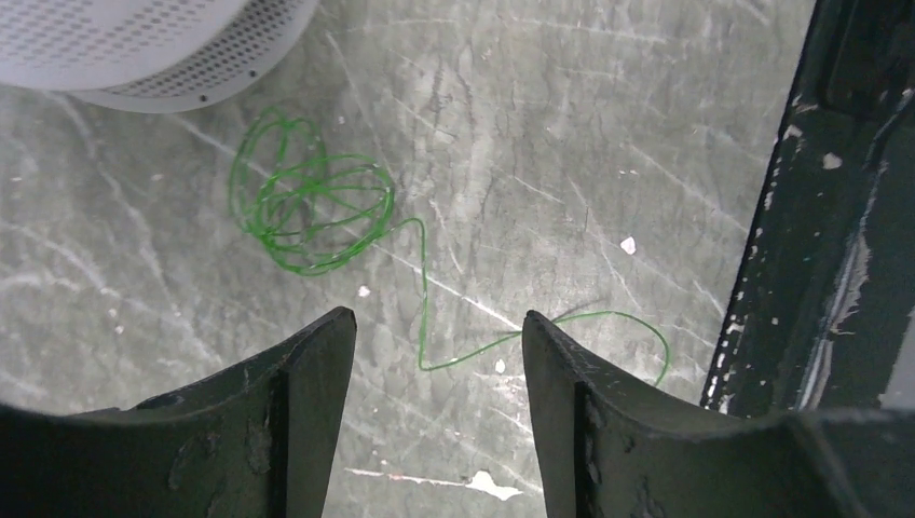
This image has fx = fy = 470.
Is the gripper to the left of the white perforated disc located at column 78, row 43 in the image?
1: No
2: Yes
Answer: 1
For the next grasp on the white perforated plastic spool located at column 246, row 51, shift left or shift right?
1: left
2: right
Answer: 1
Given the gripper's current pointing direction, how far ahead of the fingertips is the white perforated plastic spool located at column 246, row 51?
1: 16cm
2: 40cm
3: 26cm
4: 10cm
Answer: 1
How far does the TCP still need to travel forward to reach the level of the white perforated disc located at column 78, row 43?
1: 10cm
2: 6cm
Answer: 1
